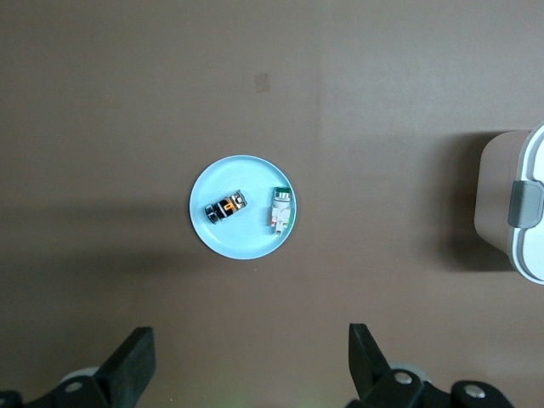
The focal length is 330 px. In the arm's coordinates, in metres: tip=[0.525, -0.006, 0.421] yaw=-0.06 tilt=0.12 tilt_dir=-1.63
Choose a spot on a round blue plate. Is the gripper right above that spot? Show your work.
Round blue plate: pixel (244, 235)
Going straight down, the gripper lands at: (269, 193)
Error right in the image ≈ -0.045 m
Error up in the image ≈ -0.077 m
Image right, in the arm's axes = (cos(yaw), sin(yaw)) = (cos(-0.06), sin(-0.06)) = (0.998, -0.060)
Image up, in the arm's axes = (-sin(yaw), cos(yaw)) = (0.060, 0.998)
Move = error right * image right + error up * image up = -0.045 * (0.998, -0.060) + (-0.077) * (0.060, 0.998) = (-0.050, -0.074) m
New position = tip + move = (0.525, -0.006) + (-0.050, -0.074) = (0.475, -0.080) m
Length of the move = sqrt((-0.050)^2 + (-0.074)^2) = 0.089 m
Lined up (within 0.02 m)? 0.089 >= 0.02, so no
